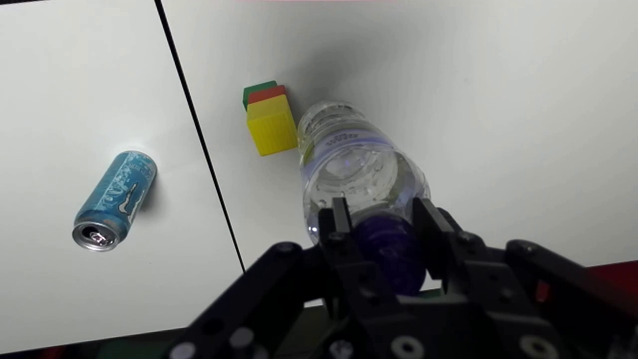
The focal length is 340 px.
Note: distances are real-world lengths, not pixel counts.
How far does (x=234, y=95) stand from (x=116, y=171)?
8.09 inches

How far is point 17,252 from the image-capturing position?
0.660 m

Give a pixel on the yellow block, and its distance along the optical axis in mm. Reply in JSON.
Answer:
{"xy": [272, 126], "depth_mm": 391}

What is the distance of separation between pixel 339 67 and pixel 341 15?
71 mm

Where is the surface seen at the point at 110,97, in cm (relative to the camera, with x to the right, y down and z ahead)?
(-29.8, -11.9, 50.2)

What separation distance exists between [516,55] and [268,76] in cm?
38.5

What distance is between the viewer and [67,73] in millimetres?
475

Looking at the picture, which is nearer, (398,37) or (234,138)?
(398,37)

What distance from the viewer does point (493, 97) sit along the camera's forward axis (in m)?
0.572

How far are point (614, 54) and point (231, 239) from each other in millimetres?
743

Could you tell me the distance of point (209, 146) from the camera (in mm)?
566

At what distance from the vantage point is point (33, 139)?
0.528 m

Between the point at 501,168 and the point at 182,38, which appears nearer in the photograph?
the point at 182,38

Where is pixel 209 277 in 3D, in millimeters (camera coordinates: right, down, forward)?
(-235, 222, 765)

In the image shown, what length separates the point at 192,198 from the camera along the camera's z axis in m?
0.629

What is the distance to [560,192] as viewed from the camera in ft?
2.370

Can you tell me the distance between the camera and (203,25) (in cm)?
45.7

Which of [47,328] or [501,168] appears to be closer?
[501,168]
